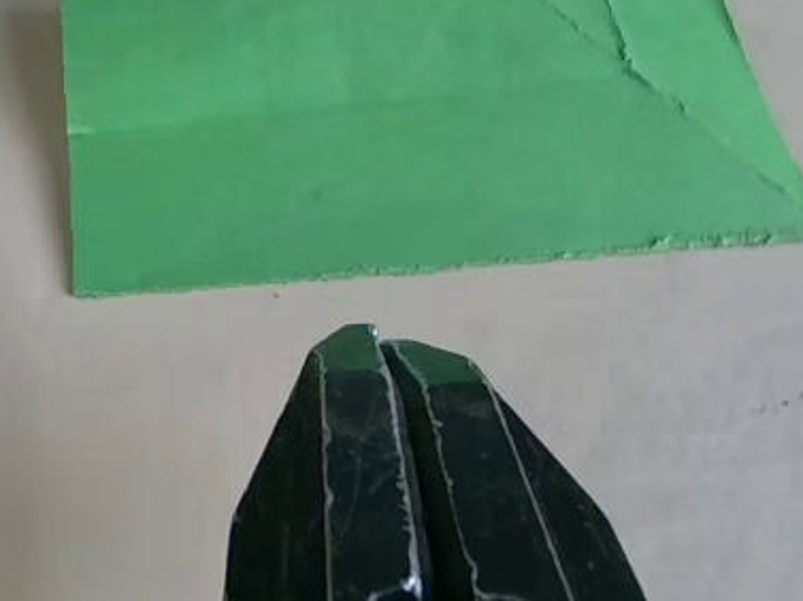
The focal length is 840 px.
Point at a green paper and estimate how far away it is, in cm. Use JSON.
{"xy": [378, 92], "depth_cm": 16.9}
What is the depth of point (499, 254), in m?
0.156
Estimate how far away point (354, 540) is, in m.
0.061
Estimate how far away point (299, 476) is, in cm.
6.7
